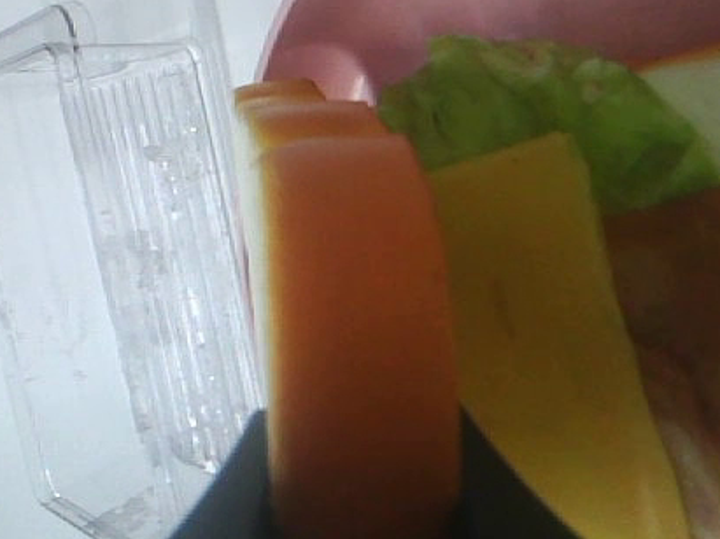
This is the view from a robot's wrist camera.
Determine whether the surface at (396, 406) is positioned at a distance of less than 10cm from the camera. -> Yes.
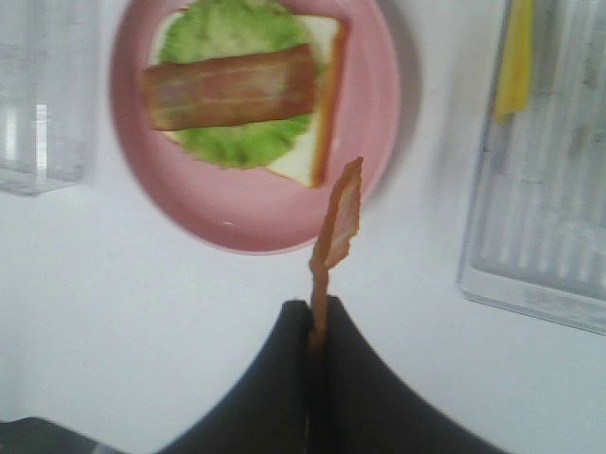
Determine whether the surface at (61, 130) is positioned at a distance of less than 19cm from the camera. -> No.
